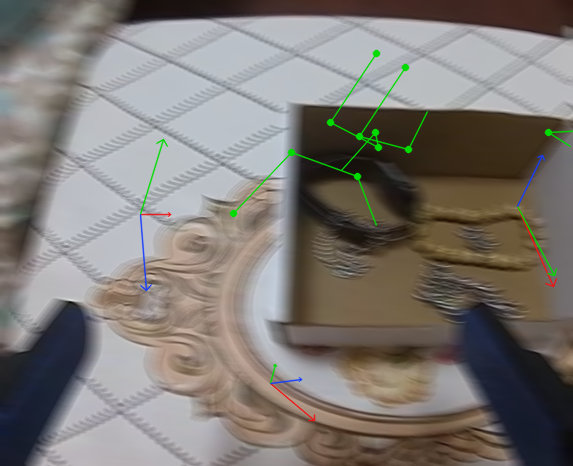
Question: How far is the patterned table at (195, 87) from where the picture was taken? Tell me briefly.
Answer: Depth: 32.7 cm.

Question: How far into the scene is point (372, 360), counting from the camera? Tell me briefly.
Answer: Somewhere near 25.0 cm.

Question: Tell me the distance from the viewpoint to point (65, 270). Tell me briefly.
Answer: Roughly 27.2 cm.

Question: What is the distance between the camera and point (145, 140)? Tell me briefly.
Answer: It's about 31.0 cm away.

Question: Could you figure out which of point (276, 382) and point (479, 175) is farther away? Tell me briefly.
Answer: Point (479, 175).

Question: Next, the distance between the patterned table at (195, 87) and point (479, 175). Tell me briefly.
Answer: Around 22.2 cm, point to point.

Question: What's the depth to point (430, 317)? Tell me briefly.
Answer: That's 25.6 cm.

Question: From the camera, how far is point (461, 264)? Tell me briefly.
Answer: It's about 26.6 cm away.

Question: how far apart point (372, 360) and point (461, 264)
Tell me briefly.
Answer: Approximately 8.3 cm.

